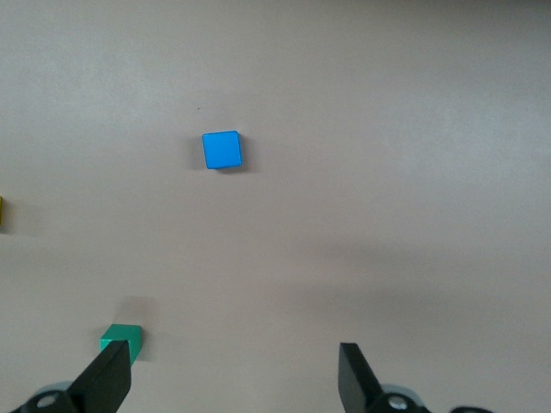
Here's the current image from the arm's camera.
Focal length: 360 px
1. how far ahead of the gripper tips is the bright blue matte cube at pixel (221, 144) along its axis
Something like 0.355 m.
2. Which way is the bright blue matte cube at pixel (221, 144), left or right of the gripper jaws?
Left, as far as I can tell.
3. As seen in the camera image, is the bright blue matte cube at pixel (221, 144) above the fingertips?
Yes.
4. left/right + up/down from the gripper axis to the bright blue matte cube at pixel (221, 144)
Go 0.043 m left and 0.128 m up.
